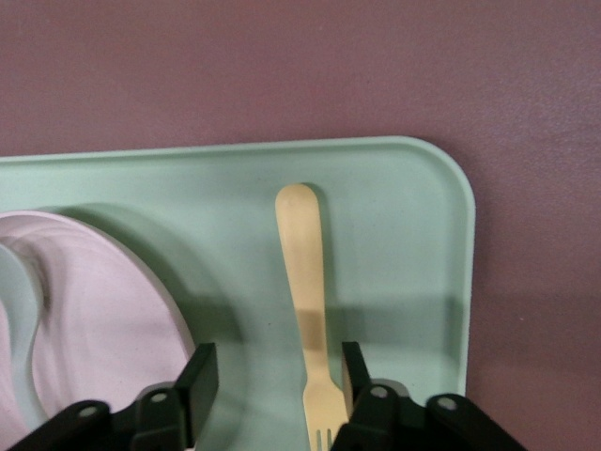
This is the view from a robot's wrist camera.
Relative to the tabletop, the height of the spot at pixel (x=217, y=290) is 0 cm.
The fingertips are 4 cm off the tabletop.
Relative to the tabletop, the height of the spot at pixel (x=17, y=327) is 2 cm.
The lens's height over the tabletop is 18 cm.
